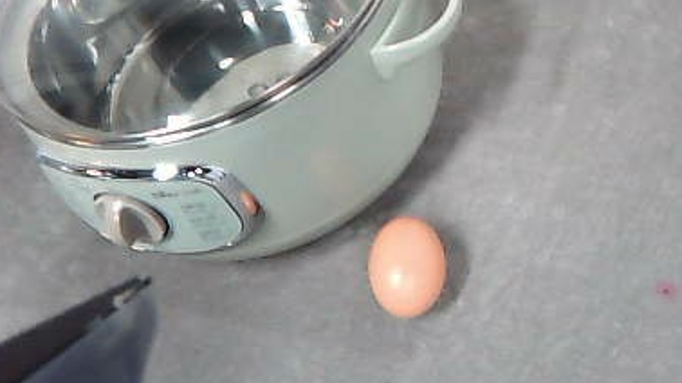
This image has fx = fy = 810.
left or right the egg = left
